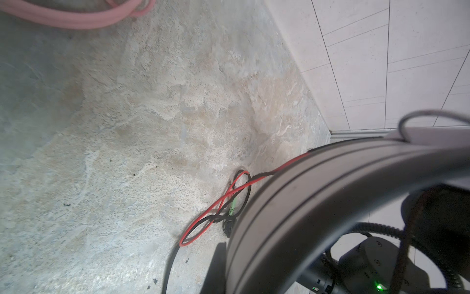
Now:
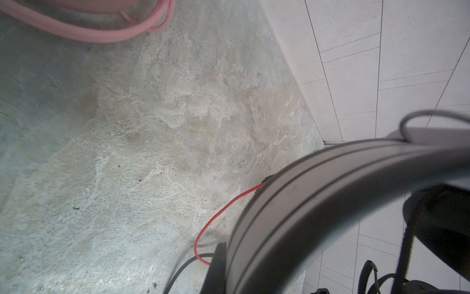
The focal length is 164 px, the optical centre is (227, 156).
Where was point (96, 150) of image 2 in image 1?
[85, 144]
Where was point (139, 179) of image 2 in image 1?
[133, 174]
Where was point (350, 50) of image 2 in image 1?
[356, 30]
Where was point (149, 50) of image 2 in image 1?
[137, 37]
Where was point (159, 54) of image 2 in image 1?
[148, 41]
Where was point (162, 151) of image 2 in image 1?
[157, 144]
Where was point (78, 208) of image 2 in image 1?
[69, 204]
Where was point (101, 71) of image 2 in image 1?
[85, 61]
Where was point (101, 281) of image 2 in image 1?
[98, 278]
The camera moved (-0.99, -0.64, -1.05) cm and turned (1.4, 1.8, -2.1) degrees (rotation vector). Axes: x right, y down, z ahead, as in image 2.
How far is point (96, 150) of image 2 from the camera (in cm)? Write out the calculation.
Match in image 1: (85, 144)
Lens distortion: small
With the camera's turn undone = (85, 144) rotated by (-1.4, -1.8, 2.1) degrees = (76, 142)
Disparity in x = 76 - 96 = -20 px
Pixels from centre = 76 - 227 = -151 px
Depth = (focal length * move right - pixels from centre * move ahead) / disparity = (164 * (-0.99) - (-151) * (-1.05)) / (-20) = (-162.36 - 158.55) / (-20) = -320.91 / (-20) = 16.0 cm
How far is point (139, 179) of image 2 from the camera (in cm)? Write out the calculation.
Match in image 1: (133, 174)
Lens distortion: small
With the camera's turn undone = (133, 174) rotated by (-1.4, -1.8, 2.1) degrees = (125, 175)
Disparity in x = 125 - 139 = -14 px
Pixels from centre = 125 - 227 = -102 px
Depth = (focal length * move right - pixels from centre * move ahead) / disparity = (164 * (-0.99) - (-102) * (-1.05)) / (-14) = (-162.36 - 107.1) / (-14) = -269.46 / (-14) = 19.2 cm
